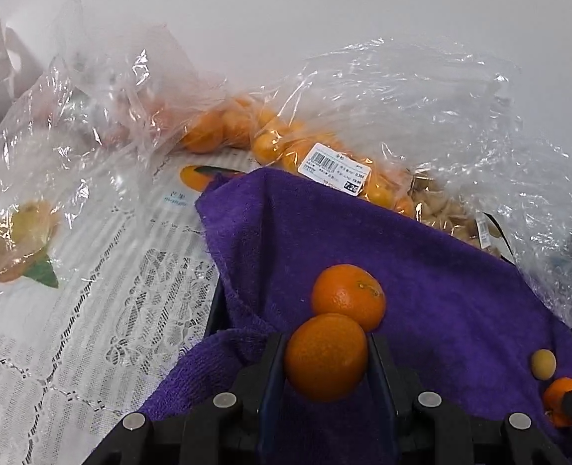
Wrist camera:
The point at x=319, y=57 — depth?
27.1 cm.
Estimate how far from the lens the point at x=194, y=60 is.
31.4 cm.
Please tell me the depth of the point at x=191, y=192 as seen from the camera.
22.2 cm.
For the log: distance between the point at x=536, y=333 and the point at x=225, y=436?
31.2 cm.
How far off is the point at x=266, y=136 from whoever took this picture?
28.1 cm.
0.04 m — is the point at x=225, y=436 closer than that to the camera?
No.
